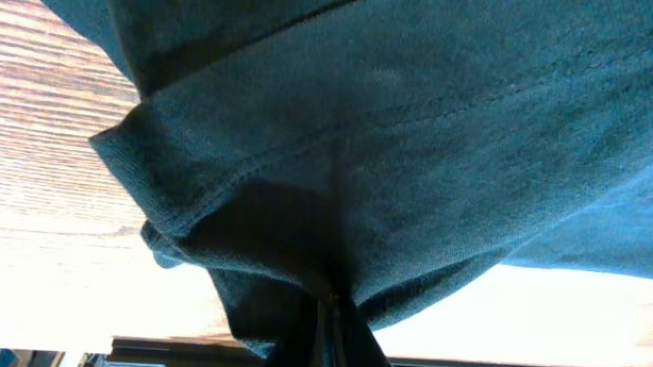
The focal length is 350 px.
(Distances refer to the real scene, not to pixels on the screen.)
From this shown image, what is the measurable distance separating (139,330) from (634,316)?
39.9cm

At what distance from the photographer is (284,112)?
0.105 m

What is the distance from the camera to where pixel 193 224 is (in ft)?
0.397

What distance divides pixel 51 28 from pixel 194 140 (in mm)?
49

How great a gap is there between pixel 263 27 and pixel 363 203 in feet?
0.215

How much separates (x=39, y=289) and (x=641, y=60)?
0.339 metres

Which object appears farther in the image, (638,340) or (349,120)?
(638,340)

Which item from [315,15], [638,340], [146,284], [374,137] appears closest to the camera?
[315,15]

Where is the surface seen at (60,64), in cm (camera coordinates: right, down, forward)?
(-8.2, -3.7, 10.6)

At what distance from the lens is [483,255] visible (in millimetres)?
146

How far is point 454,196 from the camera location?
0.124 metres

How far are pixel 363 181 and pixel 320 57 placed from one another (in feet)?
0.145

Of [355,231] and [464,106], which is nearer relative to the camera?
[464,106]

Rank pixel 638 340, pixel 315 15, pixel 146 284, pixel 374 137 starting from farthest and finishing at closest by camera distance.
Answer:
pixel 638 340 → pixel 146 284 → pixel 374 137 → pixel 315 15

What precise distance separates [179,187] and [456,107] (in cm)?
9.2

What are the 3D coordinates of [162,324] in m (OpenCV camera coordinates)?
(-0.139, 0.119, 0.291)

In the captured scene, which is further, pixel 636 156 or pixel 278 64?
pixel 636 156

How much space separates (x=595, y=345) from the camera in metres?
0.312

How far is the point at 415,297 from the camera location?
144mm

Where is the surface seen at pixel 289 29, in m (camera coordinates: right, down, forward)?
(-0.009, -0.040, 0.089)

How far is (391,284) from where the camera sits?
0.137 meters

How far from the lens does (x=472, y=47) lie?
3.71 inches

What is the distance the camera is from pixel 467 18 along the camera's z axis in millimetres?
89
